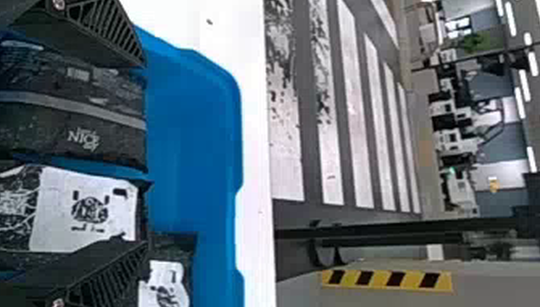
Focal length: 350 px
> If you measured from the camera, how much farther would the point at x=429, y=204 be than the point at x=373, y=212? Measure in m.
2.35
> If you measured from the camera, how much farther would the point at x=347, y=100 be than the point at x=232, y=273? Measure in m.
3.05
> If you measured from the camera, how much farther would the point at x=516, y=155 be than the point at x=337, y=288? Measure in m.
3.89
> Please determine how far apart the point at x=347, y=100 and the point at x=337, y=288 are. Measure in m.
1.81
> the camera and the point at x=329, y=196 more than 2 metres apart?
yes
